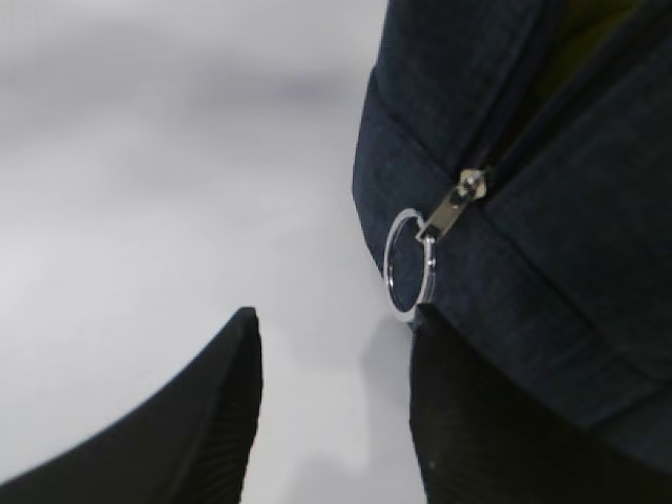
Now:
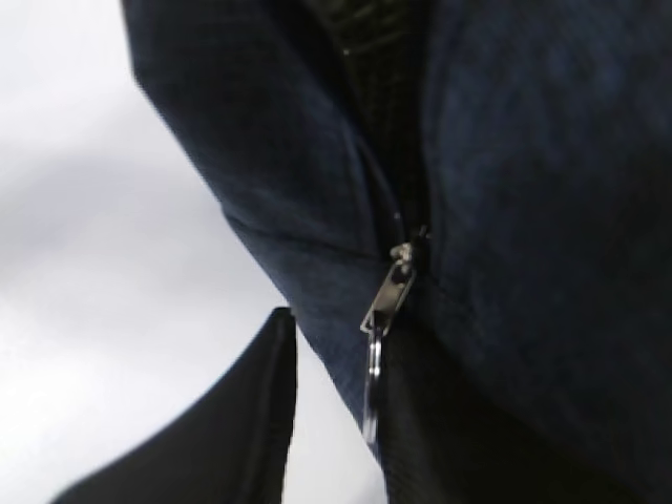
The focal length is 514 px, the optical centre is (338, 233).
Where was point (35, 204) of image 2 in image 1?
[82, 67]
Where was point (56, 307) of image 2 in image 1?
[115, 166]
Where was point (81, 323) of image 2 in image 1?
[143, 185]
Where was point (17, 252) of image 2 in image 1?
[68, 110]
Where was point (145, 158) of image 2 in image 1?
[195, 43]
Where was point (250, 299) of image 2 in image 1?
[304, 188]
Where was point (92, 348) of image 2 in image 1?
[156, 207]
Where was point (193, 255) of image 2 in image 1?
[249, 142]
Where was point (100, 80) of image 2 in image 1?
out of view
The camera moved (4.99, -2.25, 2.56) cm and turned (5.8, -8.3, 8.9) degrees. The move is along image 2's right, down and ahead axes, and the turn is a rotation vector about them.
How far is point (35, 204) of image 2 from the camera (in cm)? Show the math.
Same point in image 1: (82, 67)
Lens distortion: small
With the camera's turn undone = (82, 67) rotated by (-5.8, 8.3, -8.9) degrees = (157, 163)
Disparity in x = 157 - 35 = 122 px
Pixels from centre = 157 - 338 = -181 px
Depth = (focal length * move right - pixels from centre * move ahead) / disparity = (514 * 4.99 - (-181) * 2.56) / 122 = (2564.86 - (-463.36)) / 122 = 3028.22 / 122 = 24.8 cm
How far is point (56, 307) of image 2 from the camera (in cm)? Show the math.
Same point in image 1: (115, 166)
Lens distortion: small
With the camera's turn undone = (115, 166) rotated by (-5.8, 8.3, -8.9) degrees = (196, 248)
Disparity in x = 196 - 56 = 140 px
Pixels from centre = 196 - 338 = -142 px
Depth = (focal length * move right - pixels from centre * move ahead) / disparity = (514 * 4.99 - (-142) * 2.56) / 140 = (2564.86 - (-363.52)) / 140 = 2928.38 / 140 = 20.9 cm
